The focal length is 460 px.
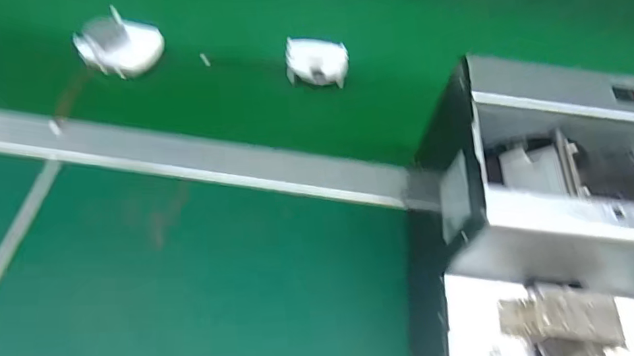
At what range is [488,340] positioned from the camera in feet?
0.85

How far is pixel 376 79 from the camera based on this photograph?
94.8 cm

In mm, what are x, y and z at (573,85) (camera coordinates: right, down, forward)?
(158, -57, 284)

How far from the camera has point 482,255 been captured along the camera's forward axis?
294 millimetres

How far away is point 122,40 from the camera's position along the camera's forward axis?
0.47m

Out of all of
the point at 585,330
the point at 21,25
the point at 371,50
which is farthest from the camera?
the point at 21,25

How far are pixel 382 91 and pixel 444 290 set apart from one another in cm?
72.9

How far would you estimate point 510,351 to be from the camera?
0.847 ft

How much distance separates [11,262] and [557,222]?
36.4 centimetres

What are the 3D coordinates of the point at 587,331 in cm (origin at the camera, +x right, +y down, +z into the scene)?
(14.3, 8.1, 24.3)

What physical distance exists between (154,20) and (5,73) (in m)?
0.63

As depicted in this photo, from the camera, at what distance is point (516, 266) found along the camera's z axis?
28.5 cm

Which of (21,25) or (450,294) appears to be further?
(21,25)

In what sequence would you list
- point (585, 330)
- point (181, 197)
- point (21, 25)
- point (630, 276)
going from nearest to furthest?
1. point (585, 330)
2. point (630, 276)
3. point (181, 197)
4. point (21, 25)

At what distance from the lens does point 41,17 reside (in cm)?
145.9

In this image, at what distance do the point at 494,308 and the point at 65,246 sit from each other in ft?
1.00

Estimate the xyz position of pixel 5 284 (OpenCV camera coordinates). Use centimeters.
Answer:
(-22.1, 7.5, 32.7)

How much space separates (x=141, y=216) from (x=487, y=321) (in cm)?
26.6

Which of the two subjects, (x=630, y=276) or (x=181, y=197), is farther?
(x=181, y=197)

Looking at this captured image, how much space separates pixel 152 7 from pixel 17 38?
558 mm

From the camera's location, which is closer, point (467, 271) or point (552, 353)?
point (552, 353)

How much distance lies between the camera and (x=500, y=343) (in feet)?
0.85

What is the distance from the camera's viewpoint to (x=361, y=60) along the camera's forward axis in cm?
93.3
